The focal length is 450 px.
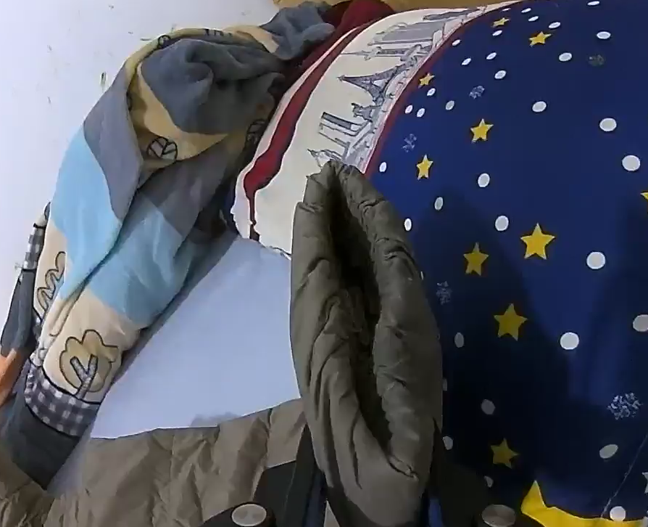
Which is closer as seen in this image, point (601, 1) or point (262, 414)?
point (601, 1)

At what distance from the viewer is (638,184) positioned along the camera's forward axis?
0.137 meters

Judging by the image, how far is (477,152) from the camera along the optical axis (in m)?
0.206

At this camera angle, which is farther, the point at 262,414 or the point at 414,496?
the point at 262,414

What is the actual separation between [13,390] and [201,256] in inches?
14.86

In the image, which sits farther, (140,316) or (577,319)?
(140,316)

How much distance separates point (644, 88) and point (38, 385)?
650 millimetres

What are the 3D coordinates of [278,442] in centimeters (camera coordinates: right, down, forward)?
(-2.8, 10.4, 24.7)

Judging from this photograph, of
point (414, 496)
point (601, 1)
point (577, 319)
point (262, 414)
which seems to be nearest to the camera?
point (414, 496)

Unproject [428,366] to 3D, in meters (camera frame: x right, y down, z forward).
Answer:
(0.023, 0.023, 0.095)

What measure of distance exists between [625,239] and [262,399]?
263 millimetres

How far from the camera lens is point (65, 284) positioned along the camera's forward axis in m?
0.500

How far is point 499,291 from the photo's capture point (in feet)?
0.572

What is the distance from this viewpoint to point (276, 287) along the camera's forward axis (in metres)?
0.424

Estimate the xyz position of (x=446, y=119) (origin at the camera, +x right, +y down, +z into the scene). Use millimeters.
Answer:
(67, -83, 237)

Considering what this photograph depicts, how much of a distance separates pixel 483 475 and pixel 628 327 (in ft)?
0.286

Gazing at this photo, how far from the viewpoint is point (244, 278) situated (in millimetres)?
479

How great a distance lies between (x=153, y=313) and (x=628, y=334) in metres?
0.512

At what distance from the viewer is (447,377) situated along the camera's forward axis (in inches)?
7.50

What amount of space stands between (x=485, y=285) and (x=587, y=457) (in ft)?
0.274

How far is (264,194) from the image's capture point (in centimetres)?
46.8

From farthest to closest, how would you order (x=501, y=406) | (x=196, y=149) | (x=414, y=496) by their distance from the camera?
(x=196, y=149)
(x=501, y=406)
(x=414, y=496)

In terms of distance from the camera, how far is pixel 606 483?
4.90 inches
